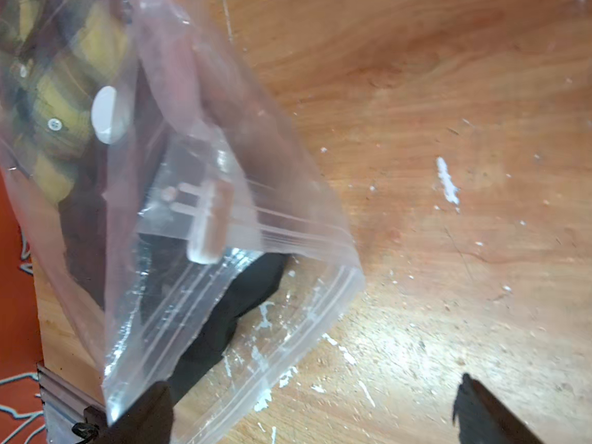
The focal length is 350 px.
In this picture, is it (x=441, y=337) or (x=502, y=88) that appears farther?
(x=441, y=337)

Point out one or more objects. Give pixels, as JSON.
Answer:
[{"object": "round white valve cap", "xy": [108, 114]}, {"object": "folded shirt", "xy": [67, 63]}, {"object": "vacuum bag", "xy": [238, 201]}]

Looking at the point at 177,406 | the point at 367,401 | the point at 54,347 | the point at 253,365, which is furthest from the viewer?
the point at 54,347

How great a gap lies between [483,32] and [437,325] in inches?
6.58

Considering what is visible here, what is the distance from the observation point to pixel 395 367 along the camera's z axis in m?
0.25

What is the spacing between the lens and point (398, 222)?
0.755 ft

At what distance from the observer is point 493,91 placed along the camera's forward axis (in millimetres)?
185

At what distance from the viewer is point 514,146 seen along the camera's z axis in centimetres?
18.3

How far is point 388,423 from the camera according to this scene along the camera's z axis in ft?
0.84

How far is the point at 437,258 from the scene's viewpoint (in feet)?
0.71

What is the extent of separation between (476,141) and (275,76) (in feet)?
0.53

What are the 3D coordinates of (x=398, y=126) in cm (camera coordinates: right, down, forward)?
(6.8, -5.9, 22.1)

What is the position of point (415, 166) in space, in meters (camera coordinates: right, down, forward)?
(0.078, -0.034, 0.218)

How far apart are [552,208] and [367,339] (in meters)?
0.15

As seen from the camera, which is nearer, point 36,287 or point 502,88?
point 502,88

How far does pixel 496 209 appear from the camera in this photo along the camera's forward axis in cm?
19.3

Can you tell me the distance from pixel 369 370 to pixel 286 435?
11.8 centimetres

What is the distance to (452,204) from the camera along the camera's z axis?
0.680ft
